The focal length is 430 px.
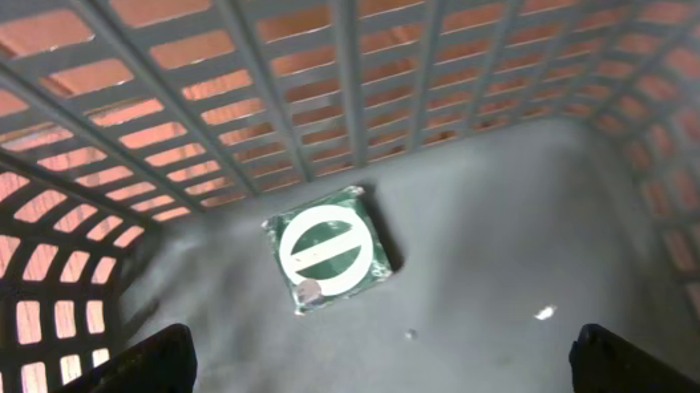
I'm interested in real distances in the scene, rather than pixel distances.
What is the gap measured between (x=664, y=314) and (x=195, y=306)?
31.2cm

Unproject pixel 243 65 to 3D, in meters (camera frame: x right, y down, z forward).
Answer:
(-0.040, -0.050, 0.167)

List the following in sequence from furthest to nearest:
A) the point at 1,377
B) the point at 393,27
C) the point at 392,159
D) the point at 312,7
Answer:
the point at 392,159 → the point at 1,377 → the point at 393,27 → the point at 312,7

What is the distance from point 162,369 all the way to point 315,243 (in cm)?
18.7

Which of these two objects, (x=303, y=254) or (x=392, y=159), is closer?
(x=303, y=254)

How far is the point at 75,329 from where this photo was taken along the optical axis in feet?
0.812

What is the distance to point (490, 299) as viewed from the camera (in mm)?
283

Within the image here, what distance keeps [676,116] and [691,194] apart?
0.160 ft

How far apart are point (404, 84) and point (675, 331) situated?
245mm

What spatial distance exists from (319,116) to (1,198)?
0.142m

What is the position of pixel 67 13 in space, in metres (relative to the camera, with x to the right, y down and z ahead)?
(-0.079, -0.051, 0.126)

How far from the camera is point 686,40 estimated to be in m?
0.210

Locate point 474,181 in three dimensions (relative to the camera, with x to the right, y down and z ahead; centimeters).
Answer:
(8.9, -1.1, 30.1)

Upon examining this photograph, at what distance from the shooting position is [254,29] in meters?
0.150

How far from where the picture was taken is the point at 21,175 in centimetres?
19.1

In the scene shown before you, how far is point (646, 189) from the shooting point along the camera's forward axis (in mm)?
278

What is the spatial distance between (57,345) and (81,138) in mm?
122

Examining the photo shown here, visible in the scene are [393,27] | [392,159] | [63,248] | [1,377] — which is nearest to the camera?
[393,27]

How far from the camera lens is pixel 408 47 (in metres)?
0.184

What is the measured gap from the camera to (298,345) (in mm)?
281

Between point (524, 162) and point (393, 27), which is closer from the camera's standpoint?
point (393, 27)

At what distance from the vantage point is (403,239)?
0.294 meters
